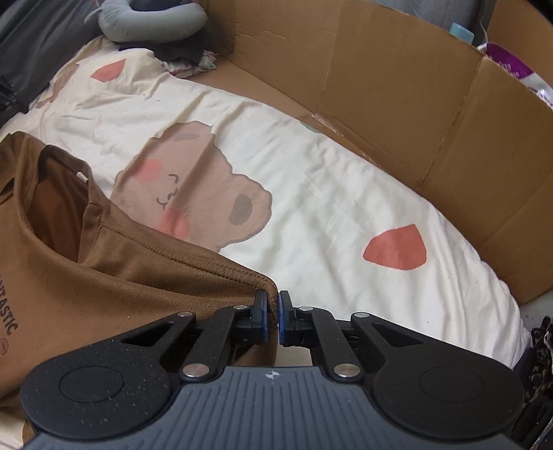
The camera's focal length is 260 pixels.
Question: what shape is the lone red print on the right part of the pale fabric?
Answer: roughly a rounded triangle

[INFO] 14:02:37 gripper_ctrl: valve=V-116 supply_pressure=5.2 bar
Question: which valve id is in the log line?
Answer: V-116

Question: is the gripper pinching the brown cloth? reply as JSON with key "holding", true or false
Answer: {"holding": true}

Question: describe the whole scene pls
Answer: A black two-finger gripper is pinching the edge of a brown cloth in the lower part of the view. Behind it lies a cream fabric printed with a brown animal face and red shapes, with brown cardboard-like panels behind that. A grey rounded cushion-like item sits at the top left, and something purple is at the top right.

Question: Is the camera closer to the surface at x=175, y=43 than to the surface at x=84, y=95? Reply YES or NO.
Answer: NO

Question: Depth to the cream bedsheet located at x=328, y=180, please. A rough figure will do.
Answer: about 293 mm

